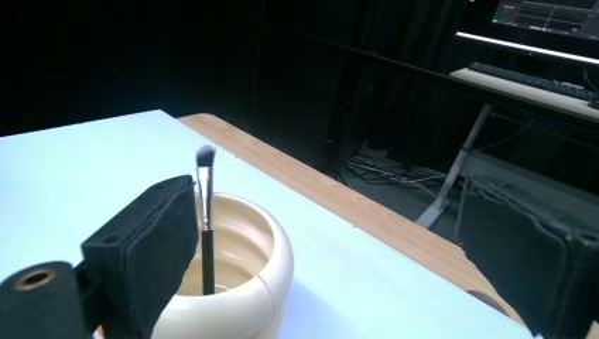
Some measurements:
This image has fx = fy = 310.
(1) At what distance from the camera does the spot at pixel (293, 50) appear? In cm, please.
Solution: 150.5
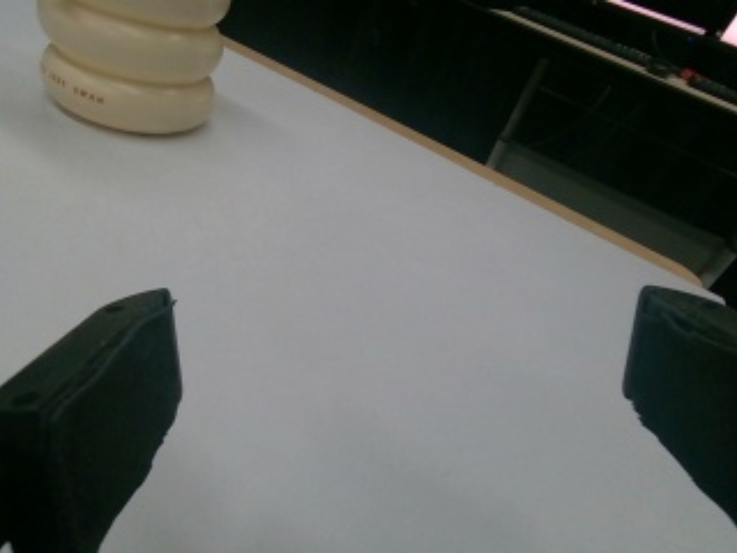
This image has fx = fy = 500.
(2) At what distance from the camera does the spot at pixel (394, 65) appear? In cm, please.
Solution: 170.1
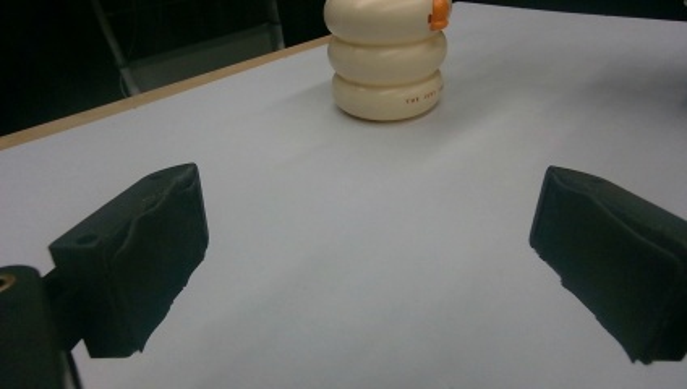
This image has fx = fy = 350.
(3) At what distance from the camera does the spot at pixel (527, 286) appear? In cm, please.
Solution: 17.2
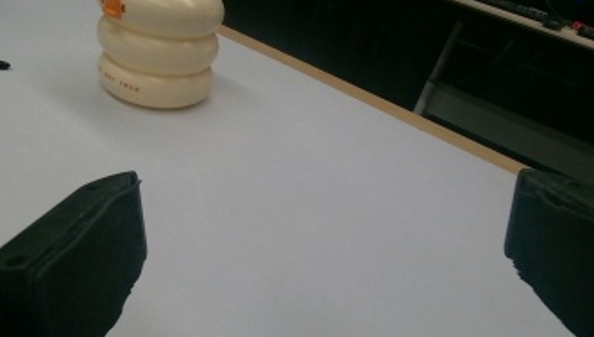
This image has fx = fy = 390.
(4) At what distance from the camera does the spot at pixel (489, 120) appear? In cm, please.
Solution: 170.7
